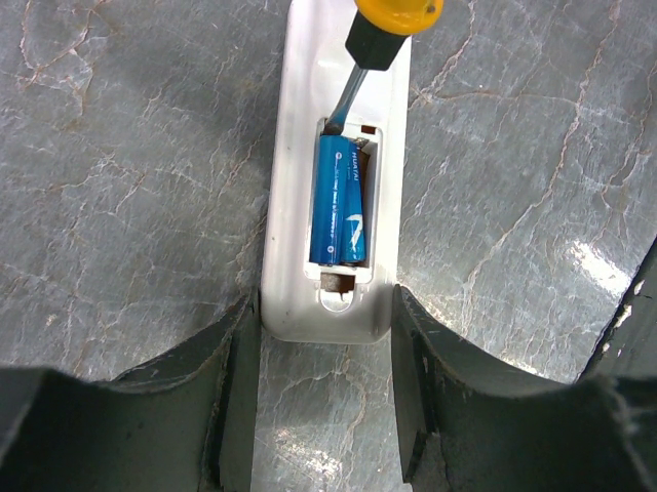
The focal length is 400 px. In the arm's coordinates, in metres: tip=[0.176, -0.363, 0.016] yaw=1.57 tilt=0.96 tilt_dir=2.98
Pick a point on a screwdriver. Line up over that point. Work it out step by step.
Screwdriver: at (384, 23)
Where the gripper would land: (328, 299)
Gap right in the image ~ -0.005 m (measured parallel to the ground, though from here the point appears right of the landing spot)
Gap up in the image ~ 0.058 m
Image right, in the arm's axes = (cos(yaw), sin(yaw)) = (cos(1.57), sin(1.57)) = (0.001, 1.000)
Image up, in the arm's axes = (-sin(yaw), cos(yaw)) = (-1.000, 0.001)
Move = gap right * image right + gap up * image up = -0.005 * (0.001, 1.000) + 0.058 * (-1.000, 0.001) = (-0.058, -0.005) m
New position = tip + move = (0.176, -0.363) + (-0.058, -0.005) = (0.118, -0.368) m
Distance to move = sqrt((-0.058)**2 + (-0.005)**2) = 0.058 m
Lined up before moving (within 0.02 m)? 0.058 >= 0.02, so no
